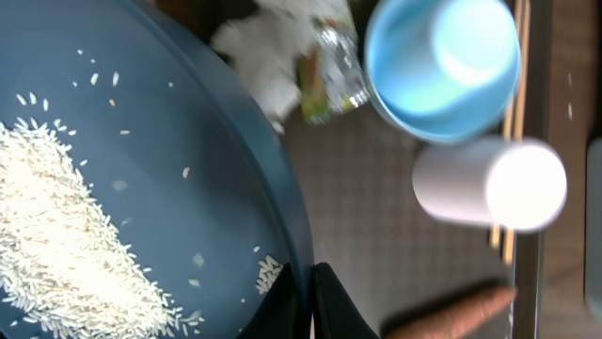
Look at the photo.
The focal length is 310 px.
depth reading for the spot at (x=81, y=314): 5.9 inches
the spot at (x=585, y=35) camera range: 11.3 inches
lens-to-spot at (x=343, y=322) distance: 2.3 inches
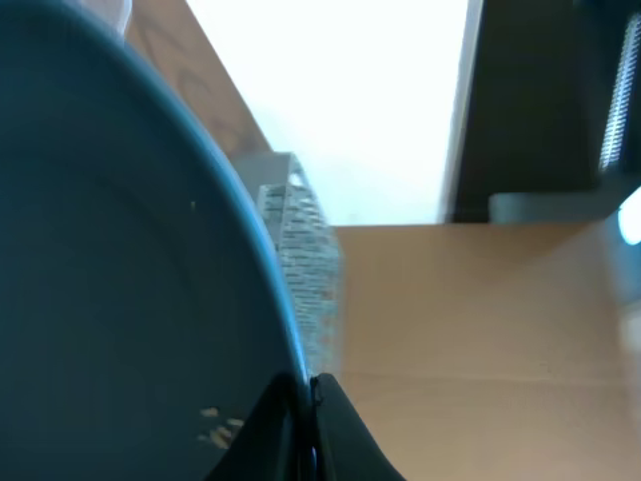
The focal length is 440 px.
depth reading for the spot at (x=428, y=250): 51.3 inches
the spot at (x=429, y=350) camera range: 47.3 inches
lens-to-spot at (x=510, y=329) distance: 46.4 inches
